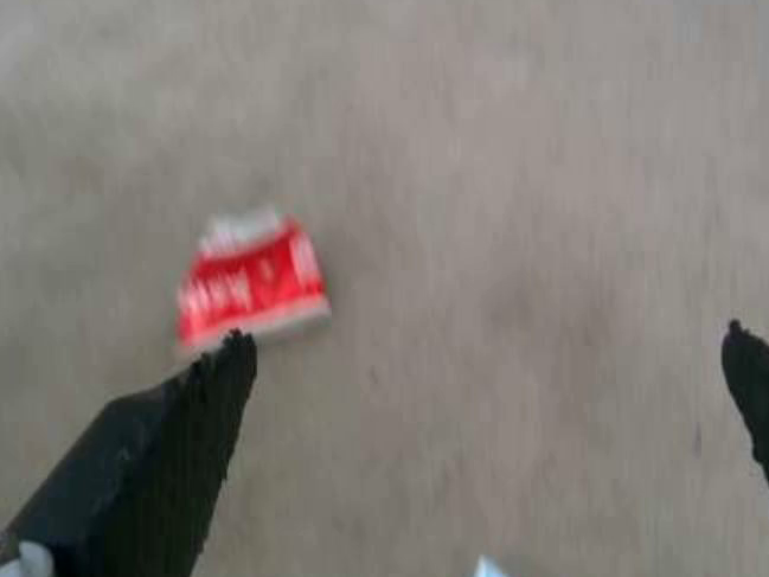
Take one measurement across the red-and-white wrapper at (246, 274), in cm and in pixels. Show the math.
Real span: about 14.9 cm
Endpoints: (177, 294), (317, 255)
Apparent span = sqrt((317 - 177)^2 + (294 - 255)^2) = 145 px
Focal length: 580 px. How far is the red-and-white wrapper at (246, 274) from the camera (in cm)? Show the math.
Distance = focal length * real span / apparent span = 580 * 14.9 / 145 = 59.6 cm
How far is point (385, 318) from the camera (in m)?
0.625
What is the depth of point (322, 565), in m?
0.498
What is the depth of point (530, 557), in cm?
48.7
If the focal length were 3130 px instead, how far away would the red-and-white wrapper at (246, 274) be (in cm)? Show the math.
Distance = focal length * real span / apparent span = 3130 * 14.9 / 145 = 321.6 cm
